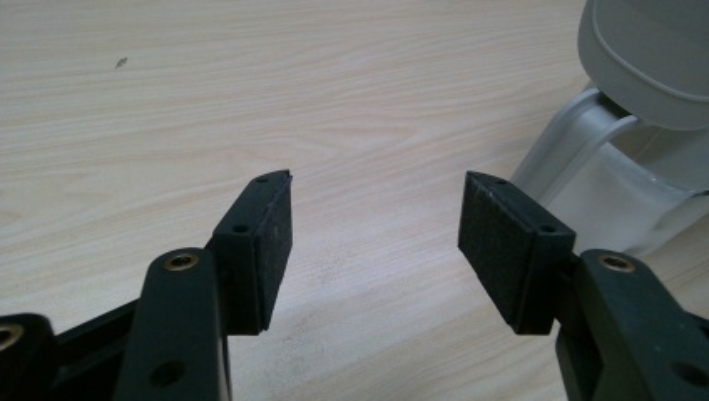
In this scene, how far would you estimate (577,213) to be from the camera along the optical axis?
0.627ft

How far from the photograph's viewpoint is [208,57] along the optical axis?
30.1cm

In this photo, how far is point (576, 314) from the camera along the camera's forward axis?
0.073 m

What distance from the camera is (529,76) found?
1.116ft

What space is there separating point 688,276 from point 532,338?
4.50 inches

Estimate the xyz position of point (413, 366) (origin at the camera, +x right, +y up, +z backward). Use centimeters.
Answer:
(2.6, -7.3, -16.0)

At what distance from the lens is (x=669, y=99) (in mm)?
125

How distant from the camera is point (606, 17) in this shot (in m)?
0.138

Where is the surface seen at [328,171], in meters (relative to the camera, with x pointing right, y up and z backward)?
(-0.017, 0.019, -0.231)

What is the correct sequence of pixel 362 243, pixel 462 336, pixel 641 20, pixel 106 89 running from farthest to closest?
1. pixel 106 89
2. pixel 362 243
3. pixel 462 336
4. pixel 641 20

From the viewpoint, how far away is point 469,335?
172 millimetres

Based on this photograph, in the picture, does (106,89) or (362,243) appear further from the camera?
(106,89)

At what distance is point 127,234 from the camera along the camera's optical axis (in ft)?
0.610

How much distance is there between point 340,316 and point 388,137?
5.36 inches

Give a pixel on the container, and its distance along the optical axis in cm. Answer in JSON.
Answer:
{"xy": [617, 167], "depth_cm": 16.5}

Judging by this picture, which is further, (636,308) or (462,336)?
(462,336)

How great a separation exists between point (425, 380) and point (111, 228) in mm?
172

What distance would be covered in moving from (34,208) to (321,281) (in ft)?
0.515
